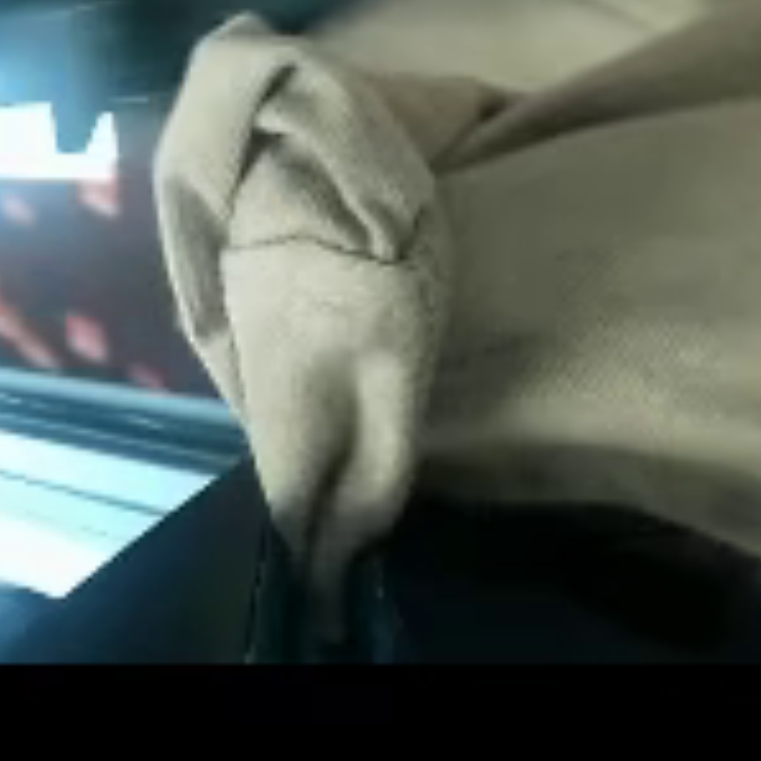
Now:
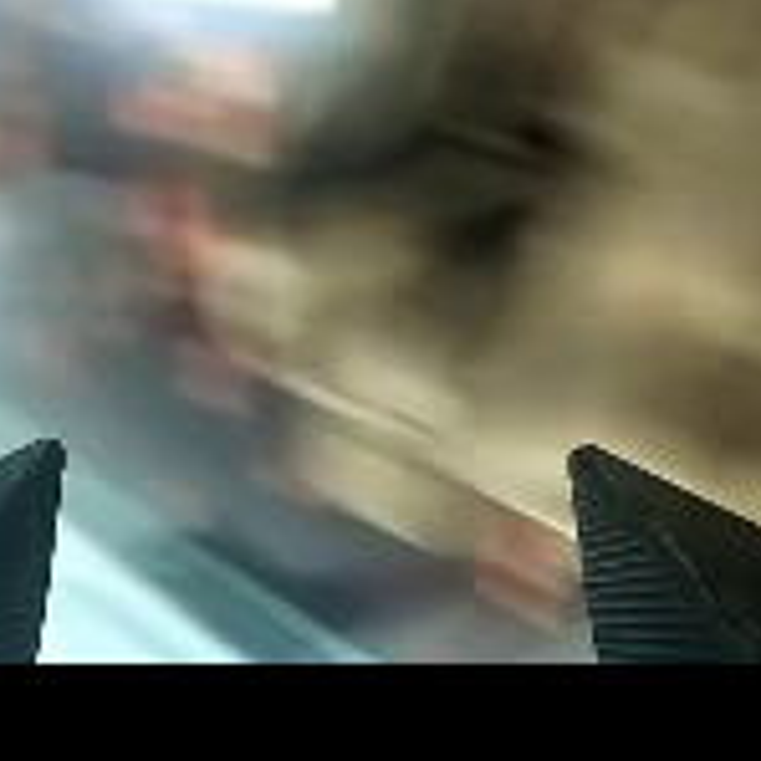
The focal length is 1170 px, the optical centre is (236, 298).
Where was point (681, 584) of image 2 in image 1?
on the gripper
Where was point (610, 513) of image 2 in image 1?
on the gripper
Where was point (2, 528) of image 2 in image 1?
on the gripper
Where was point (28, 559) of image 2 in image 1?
on the gripper
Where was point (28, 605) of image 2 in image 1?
on the gripper
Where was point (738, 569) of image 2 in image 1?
on the gripper
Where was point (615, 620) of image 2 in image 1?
on the gripper
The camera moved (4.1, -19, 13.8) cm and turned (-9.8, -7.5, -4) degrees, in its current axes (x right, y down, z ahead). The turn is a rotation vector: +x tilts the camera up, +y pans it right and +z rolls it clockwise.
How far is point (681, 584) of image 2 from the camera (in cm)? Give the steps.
Match in image 1: it moves with the camera, so can't triangulate
Depth ~ 13.6 cm
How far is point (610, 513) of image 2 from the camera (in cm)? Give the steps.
Match in image 1: it moves with the camera, so can't triangulate
Depth ~ 16.1 cm
